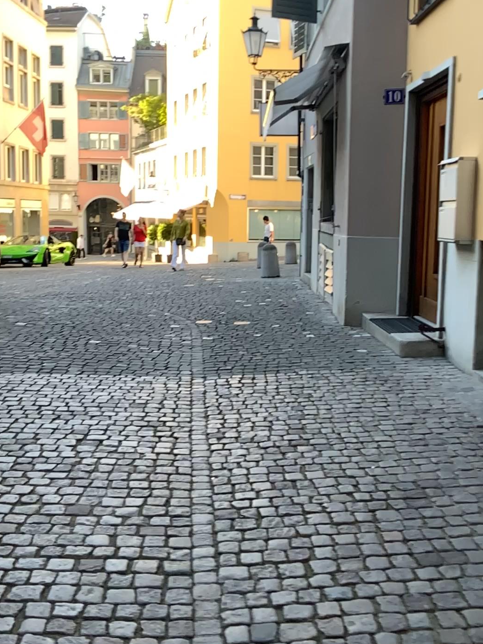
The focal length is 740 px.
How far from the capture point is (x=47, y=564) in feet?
8.82

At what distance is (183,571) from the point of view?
8.77 ft

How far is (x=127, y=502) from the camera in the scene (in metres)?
3.28

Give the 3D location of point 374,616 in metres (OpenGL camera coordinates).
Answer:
(0.42, -0.92, -2.36)

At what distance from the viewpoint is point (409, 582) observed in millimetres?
2561

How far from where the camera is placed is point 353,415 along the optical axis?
4626 millimetres

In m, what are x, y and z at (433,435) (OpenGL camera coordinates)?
(1.08, -0.64, -4.15)

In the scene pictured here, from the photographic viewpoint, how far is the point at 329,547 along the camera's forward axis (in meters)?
2.85

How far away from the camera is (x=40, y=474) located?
11.6 ft

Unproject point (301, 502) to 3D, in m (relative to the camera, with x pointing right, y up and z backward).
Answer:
(0.26, -0.79, -3.29)

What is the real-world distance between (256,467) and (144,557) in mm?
1070

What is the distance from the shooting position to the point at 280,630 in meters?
2.31

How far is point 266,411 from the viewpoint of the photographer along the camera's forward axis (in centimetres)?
477
